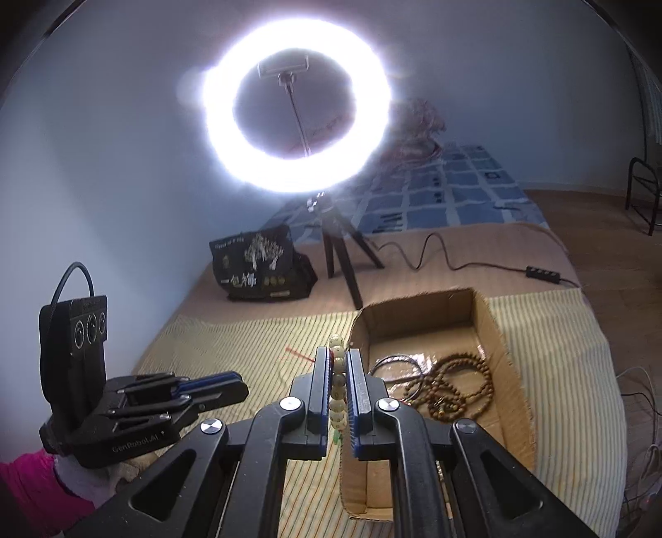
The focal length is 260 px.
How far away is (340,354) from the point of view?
121 mm

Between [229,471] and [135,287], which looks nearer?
[229,471]

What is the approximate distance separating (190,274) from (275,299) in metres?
0.397

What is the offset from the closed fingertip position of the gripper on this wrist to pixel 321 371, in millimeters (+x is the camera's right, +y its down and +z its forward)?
(-6, -3, -30)

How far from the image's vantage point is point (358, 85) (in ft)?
0.828

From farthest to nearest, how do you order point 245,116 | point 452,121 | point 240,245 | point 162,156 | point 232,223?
point 452,121
point 232,223
point 162,156
point 240,245
point 245,116

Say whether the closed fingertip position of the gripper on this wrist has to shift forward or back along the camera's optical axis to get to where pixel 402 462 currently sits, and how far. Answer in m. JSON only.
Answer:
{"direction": "back", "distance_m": 0.076}

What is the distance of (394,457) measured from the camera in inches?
2.39

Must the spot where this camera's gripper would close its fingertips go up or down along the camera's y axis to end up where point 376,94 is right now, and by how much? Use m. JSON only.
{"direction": "up", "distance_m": 0.286}

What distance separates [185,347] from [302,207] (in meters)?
0.764

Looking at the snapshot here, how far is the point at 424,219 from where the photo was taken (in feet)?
2.092

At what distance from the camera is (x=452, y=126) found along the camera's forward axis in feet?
3.873

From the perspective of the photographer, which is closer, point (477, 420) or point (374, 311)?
point (477, 420)

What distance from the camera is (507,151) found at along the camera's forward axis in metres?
1.133

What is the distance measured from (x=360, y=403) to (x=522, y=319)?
0.341 metres

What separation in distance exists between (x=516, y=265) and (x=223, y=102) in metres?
0.558

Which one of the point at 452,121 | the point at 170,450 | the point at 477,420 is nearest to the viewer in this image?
the point at 170,450

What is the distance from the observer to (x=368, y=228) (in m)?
0.693

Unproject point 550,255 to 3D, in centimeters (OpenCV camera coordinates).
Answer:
(43.0, -6.3, 36.4)

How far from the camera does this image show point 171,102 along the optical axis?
57.1 centimetres

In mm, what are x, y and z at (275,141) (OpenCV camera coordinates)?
(-88, -223, 338)

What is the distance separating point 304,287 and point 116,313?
0.529 metres

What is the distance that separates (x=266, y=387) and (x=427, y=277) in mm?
337

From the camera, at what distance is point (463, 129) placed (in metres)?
1.166

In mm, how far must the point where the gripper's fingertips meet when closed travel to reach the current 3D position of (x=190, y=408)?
108

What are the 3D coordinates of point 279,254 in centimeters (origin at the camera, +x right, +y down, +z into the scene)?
(-10.5, -6.5, 49.0)
